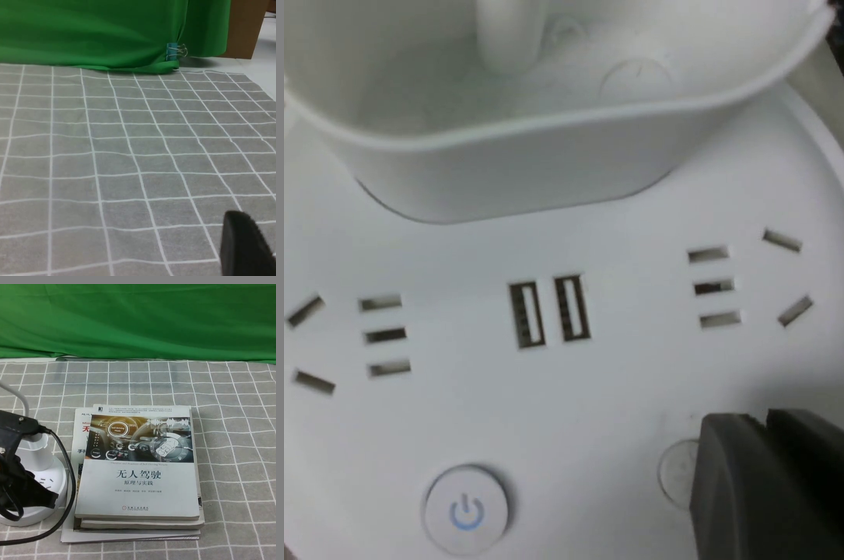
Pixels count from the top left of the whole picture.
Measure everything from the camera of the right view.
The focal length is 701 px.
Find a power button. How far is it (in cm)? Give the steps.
Position in the image: (465, 510)
Edges: (425, 511), (509, 511)
Span in the image = 509 - 425 = 84 px
Physical span ~ 1.5 cm
Depth = focal length * physical span / span in the image = 701 * 1.5 / 84 = 12.5 cm
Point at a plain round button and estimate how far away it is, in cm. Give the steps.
Position in the image: (678, 470)
Edges: (672, 501), (680, 441)
Span in the image = sqrt((680 - 672)**2 + (501 - 441)**2) = 61 px
Physical span ~ 1.1 cm
Depth = focal length * physical span / span in the image = 701 * 1.1 / 61 = 12.6 cm
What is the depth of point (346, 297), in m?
0.133
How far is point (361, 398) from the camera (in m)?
0.131
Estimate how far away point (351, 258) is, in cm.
13.4
